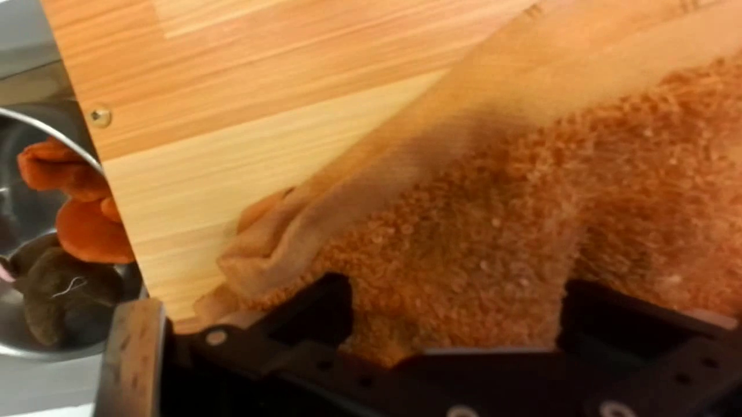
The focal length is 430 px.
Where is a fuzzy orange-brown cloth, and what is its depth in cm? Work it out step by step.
Position in the image: (55, 169)
Edges: (42, 142), (113, 263)
Size in the image = sqrt((113 - 42)^2 + (263 - 142)^2) = 140 px
Real size: about 6.3 cm
Depth = focal length * real size / size in the image = 430 * 6.3 / 140 = 19.4 cm
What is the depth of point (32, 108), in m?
0.181
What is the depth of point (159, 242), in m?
0.142
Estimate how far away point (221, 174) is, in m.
0.134
